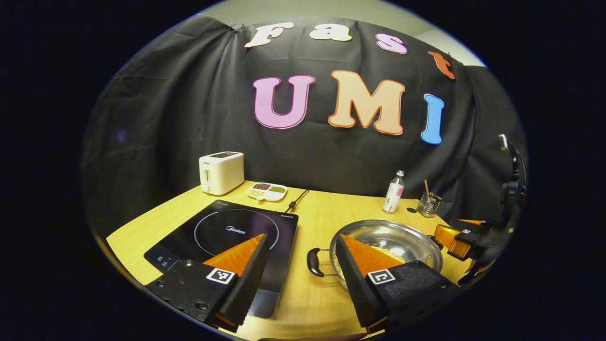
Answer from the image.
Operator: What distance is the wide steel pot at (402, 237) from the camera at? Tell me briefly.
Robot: Maybe 10.9 inches.
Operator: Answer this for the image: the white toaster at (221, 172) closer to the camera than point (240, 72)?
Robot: yep
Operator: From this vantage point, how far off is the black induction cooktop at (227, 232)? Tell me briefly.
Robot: Looks like 11.0 inches.
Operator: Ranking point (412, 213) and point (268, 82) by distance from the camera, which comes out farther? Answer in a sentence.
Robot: Point (268, 82) is further.
